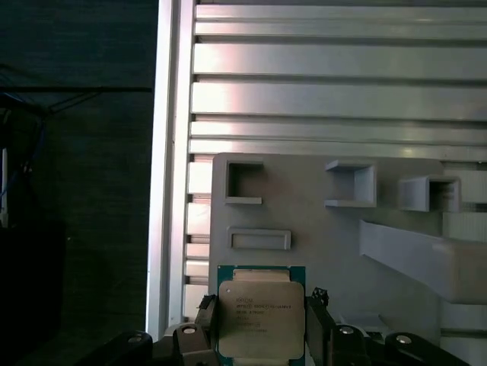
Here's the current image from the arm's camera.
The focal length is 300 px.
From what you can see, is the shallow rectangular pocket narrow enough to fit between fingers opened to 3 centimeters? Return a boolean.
True
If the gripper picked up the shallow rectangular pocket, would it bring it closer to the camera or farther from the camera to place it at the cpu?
Closer.
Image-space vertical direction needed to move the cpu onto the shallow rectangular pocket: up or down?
Up.
